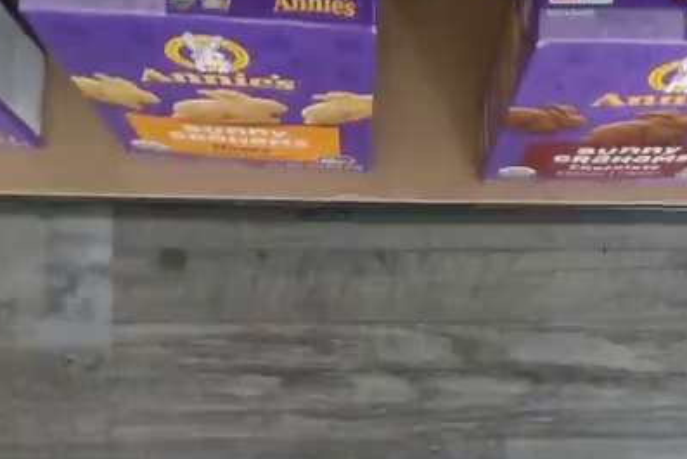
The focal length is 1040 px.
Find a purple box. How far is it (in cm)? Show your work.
Position in the image: (231, 56)
Edge pixels: (61, 61), (376, 61)
Span in the image = 376 - 61 = 315 px
True span ≈ 13.4 cm
Distance = focal length · true span / span in the image = 1040 · 13.4 / 315 = 44.2 cm
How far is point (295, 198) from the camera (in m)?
0.599
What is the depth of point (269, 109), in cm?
49.3
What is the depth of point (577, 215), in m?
0.671
